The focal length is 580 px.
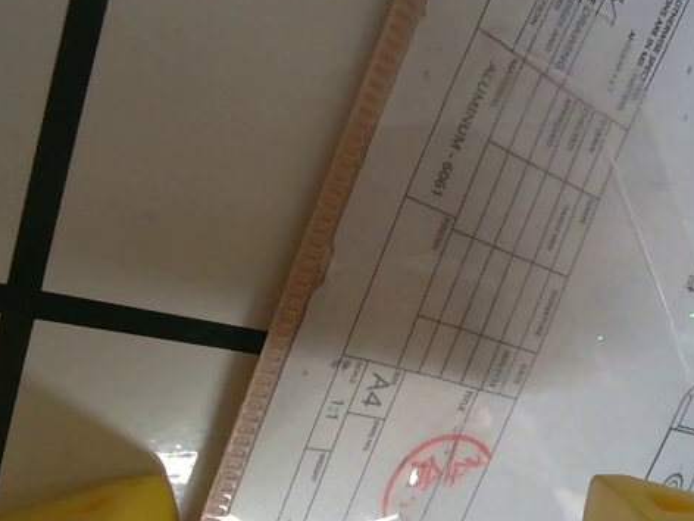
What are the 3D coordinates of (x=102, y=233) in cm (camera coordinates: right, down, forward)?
(-3.2, -0.4, 7.8)

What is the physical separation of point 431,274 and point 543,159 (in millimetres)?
28

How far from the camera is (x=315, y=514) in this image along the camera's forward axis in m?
0.102

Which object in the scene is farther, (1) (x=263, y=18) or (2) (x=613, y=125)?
(2) (x=613, y=125)

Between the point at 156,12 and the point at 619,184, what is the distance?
8.4 centimetres

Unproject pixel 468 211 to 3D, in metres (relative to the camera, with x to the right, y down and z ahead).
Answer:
(0.020, -0.008, 0.098)

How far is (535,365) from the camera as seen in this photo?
0.112m

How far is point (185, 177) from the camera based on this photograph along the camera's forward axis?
0.263 ft

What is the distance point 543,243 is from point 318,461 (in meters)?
0.056

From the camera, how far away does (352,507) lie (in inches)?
4.12

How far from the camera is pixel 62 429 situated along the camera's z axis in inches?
3.26

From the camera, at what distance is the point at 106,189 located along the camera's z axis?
0.253 feet

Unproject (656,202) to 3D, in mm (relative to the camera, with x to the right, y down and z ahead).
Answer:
(61, -11, 112)

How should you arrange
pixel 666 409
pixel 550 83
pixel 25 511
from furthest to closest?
pixel 666 409 → pixel 550 83 → pixel 25 511

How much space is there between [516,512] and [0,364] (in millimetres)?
101

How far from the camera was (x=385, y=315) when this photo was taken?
0.318 feet

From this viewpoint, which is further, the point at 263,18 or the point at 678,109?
the point at 678,109

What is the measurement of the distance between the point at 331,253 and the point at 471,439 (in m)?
0.049

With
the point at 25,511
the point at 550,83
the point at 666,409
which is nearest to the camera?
the point at 25,511

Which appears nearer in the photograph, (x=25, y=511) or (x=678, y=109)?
(x=25, y=511)

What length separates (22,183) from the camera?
0.241 feet

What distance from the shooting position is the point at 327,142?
0.086 m

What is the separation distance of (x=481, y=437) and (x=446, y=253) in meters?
0.039
